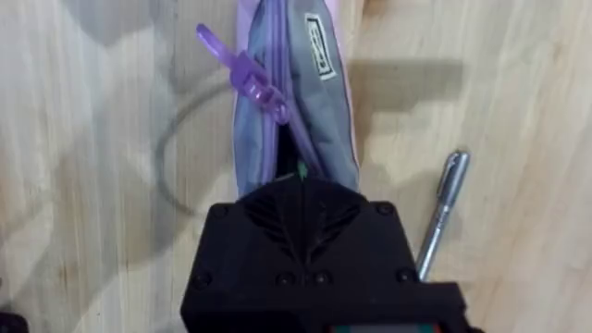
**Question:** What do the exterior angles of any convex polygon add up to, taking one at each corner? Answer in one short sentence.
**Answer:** They always add up to 360 degrees.

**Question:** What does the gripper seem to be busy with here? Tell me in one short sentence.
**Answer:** It seems to be working at the opening of a zippered pouch.

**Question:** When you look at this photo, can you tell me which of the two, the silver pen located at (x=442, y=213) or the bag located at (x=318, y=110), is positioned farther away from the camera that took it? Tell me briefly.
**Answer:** The silver pen sits farther back.

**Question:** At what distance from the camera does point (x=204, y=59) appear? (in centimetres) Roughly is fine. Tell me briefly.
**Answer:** Looks like 26 cm.

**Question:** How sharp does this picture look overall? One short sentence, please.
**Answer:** The picture looks a little soft and blurry.

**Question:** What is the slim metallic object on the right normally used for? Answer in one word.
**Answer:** Writing

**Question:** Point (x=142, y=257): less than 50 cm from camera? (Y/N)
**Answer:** Y

